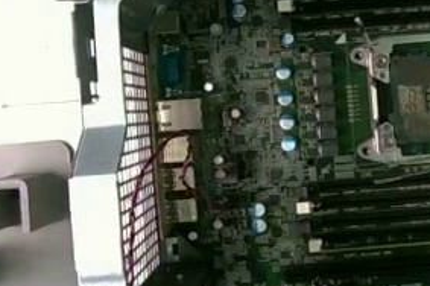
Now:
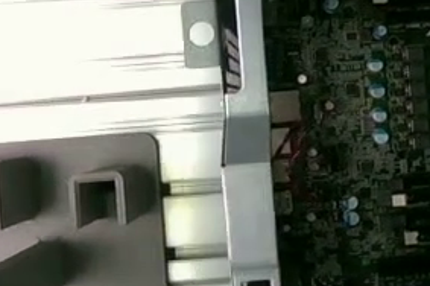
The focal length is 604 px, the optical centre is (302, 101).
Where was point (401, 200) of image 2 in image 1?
[305, 207]
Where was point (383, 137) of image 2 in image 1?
[290, 145]
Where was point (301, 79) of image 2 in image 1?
[207, 87]
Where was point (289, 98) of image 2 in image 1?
[189, 106]
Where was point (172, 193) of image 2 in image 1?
hidden
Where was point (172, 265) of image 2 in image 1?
hidden
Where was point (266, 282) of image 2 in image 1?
out of view
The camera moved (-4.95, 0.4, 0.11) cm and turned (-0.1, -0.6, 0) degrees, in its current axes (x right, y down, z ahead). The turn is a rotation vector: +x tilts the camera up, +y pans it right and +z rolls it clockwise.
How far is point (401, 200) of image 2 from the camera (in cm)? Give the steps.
In image 1: (305, 207)
Lens distortion: small
With the camera's turn undone = (305, 207) rotated by (0.1, 0.6, 0) degrees = (311, 206)
Parallax in x = 311 - 401 = -90 px
Pixels from centre = 311 - 302 = 9 px
Depth = (focal length · move right - pixels from centre · move ahead) / parallax = (604 · (-4.95) - 9 · 0.11) / (-90) = (-2989.8 - 0.99) / (-90) = -2990.79 / (-90) = 33.2 cm
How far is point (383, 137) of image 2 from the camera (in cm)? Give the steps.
In image 1: (290, 145)
Lens distortion: small
With the camera's turn undone = (290, 145) rotated by (0.1, 0.6, 0) degrees = (296, 144)
Parallax in x = 296 - 383 = -87 px
Pixels from centre = 296 - 302 = -6 px
Depth = (focal length · move right - pixels from centre · move ahead) / parallax = (604 · (-4.95) - (-6) · 0.11) / (-87) = (-2989.8 - (-0.66)) / (-87) = -2989.14 / (-87) = 34.4 cm
